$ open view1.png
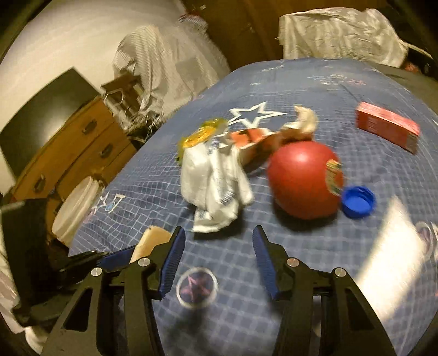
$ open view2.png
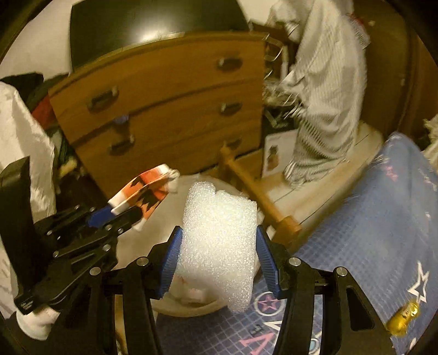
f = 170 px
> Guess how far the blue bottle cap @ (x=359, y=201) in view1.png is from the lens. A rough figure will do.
0.14 metres.
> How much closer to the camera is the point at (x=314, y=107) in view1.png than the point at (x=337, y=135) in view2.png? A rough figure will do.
0.76 metres.
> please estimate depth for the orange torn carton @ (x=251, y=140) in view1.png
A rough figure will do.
0.22 metres.
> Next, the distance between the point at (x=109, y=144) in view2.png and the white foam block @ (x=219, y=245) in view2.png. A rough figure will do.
0.63 metres.
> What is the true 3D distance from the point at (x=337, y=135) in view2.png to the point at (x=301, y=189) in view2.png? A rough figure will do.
0.60 metres.
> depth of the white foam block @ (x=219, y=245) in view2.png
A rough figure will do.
0.11 metres.
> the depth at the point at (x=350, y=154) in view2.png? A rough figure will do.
1.23 metres.
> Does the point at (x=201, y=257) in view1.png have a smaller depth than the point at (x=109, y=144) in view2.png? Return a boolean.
True
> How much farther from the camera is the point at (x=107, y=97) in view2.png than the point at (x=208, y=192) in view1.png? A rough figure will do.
0.24 metres.
